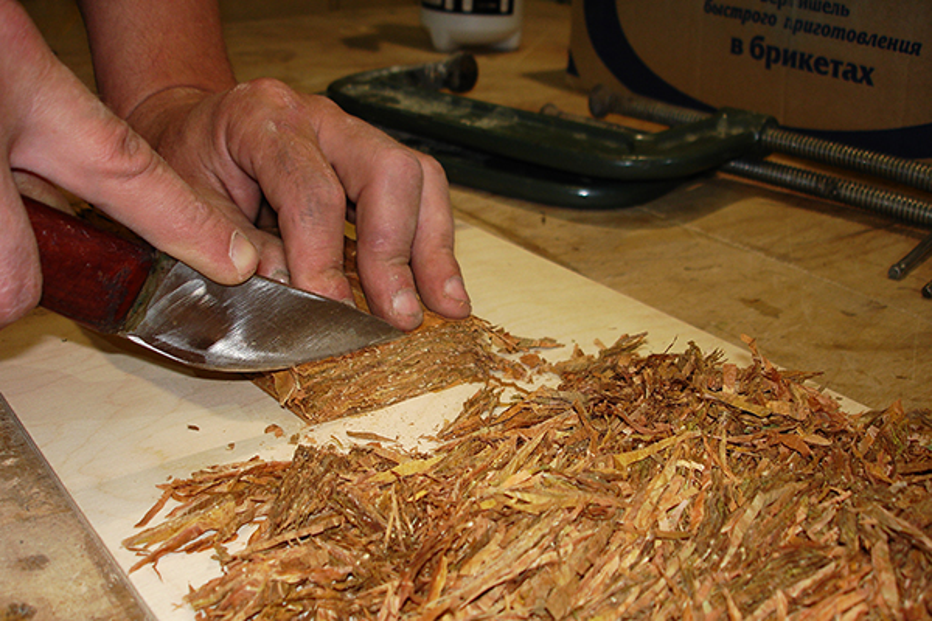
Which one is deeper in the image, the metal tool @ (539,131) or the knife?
The metal tool, it's more distant.

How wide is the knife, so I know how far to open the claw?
Probably around 32 mm.

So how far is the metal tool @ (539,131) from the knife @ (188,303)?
Roughly 274 mm.

